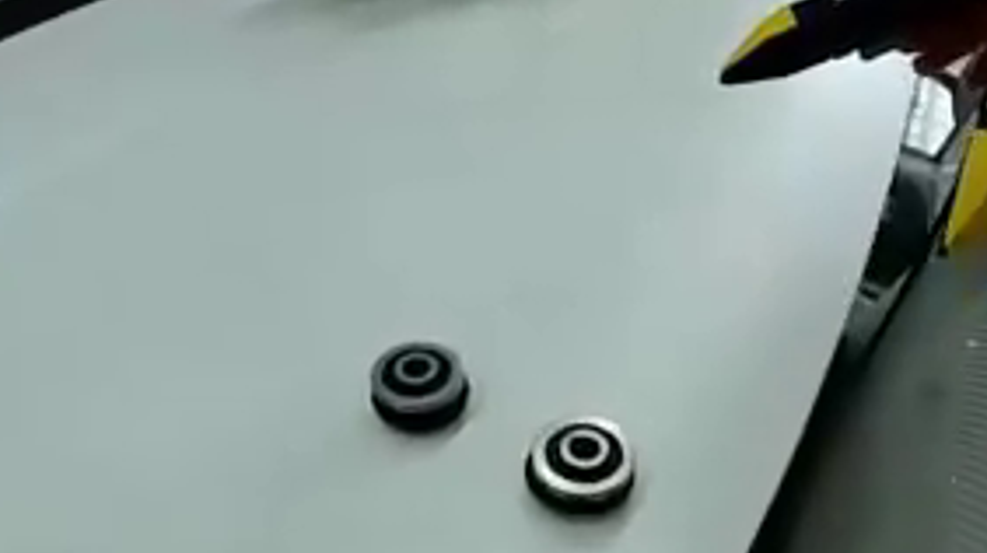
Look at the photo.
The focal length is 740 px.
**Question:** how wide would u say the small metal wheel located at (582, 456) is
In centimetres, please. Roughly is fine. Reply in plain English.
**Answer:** To grasp the small metal wheel located at (582, 456), the gripper must open about 4 centimetres.

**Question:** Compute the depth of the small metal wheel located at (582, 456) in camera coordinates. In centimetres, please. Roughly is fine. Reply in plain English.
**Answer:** The image puts the small metal wheel located at (582, 456) at a depth of 29 centimetres.

